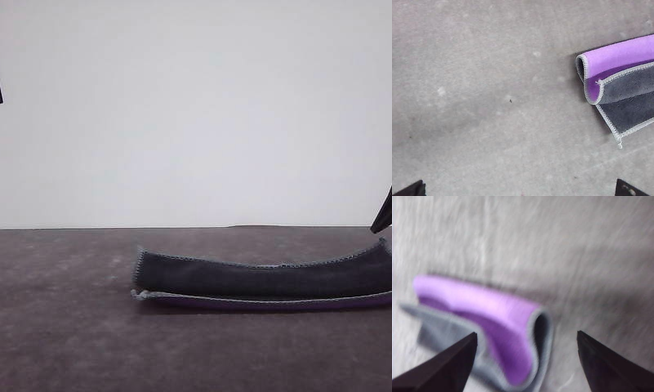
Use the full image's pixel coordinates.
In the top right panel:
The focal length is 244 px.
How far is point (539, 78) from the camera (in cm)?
30.7
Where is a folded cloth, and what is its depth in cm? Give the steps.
Pixel: (638, 80)
Endpoints: (628, 40), (653, 121)
Size in pixels = sqrt((653 - 628)^2 + (121 - 40)^2) = 85 px
Physical size ≈ 11.0 cm
Distance = focal length * physical size / size in pixels = 244 * 11.0 / 85 = 31.6 cm
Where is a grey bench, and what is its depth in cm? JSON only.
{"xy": [475, 108], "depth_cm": 28.7}
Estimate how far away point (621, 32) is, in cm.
33.8
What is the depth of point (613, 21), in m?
0.338
